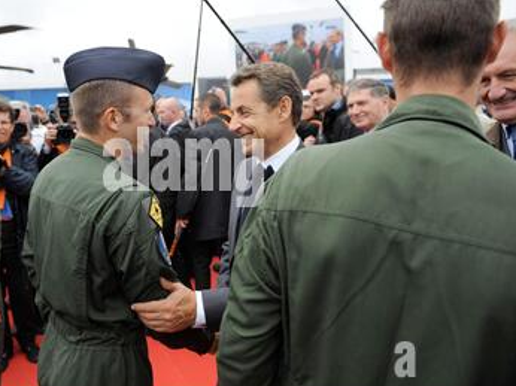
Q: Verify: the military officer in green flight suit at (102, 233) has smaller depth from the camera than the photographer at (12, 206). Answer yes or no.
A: yes
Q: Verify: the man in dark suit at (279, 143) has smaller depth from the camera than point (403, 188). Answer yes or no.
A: no
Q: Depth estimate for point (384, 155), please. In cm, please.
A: 110.9 cm
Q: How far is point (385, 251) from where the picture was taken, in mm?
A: 1096 mm
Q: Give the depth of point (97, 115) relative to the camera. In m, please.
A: 1.688 m
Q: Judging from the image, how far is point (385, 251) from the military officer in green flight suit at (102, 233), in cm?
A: 75.2 cm
